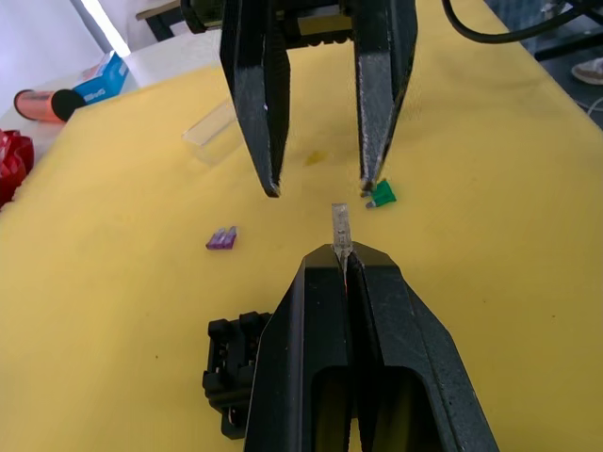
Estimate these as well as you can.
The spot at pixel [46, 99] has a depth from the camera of 525mm.
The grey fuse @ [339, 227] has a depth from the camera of 96mm.
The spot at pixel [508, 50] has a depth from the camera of 289mm.
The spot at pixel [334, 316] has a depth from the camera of 64mm.
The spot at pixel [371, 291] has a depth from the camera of 70mm.
